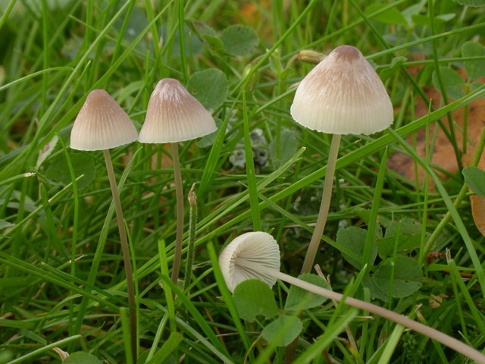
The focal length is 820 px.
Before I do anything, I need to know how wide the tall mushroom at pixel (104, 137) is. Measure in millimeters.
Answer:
~13 millimeters
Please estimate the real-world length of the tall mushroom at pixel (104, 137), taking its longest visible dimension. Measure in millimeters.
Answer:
~53 millimeters
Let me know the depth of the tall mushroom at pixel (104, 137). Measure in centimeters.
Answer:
~15.8 centimeters
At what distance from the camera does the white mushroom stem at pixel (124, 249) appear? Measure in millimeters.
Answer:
~166 millimeters
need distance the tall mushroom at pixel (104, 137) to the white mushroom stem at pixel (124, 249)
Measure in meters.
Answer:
~0.024 meters
